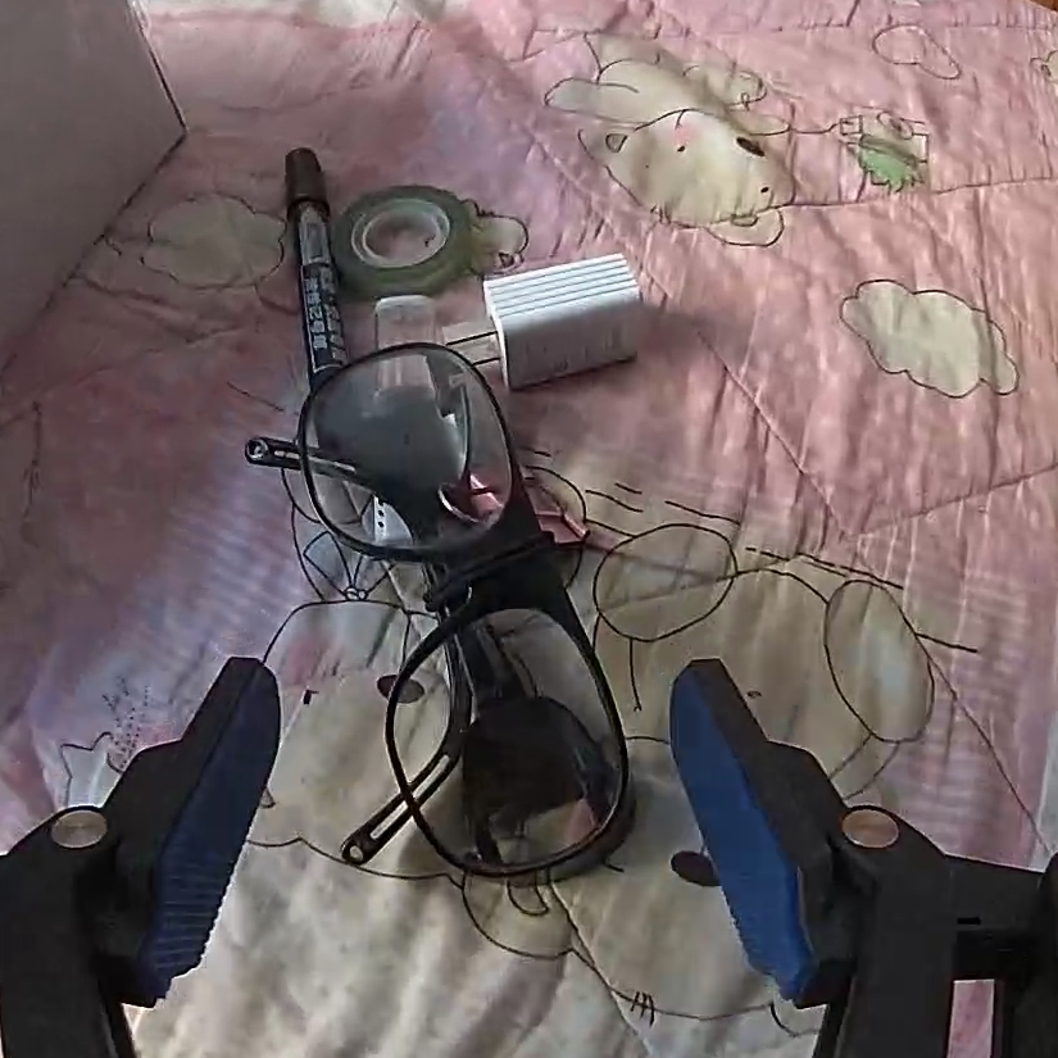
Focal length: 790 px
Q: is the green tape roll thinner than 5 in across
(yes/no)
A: Yes
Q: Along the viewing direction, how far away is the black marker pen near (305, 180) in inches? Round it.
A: The depth is 11 in.
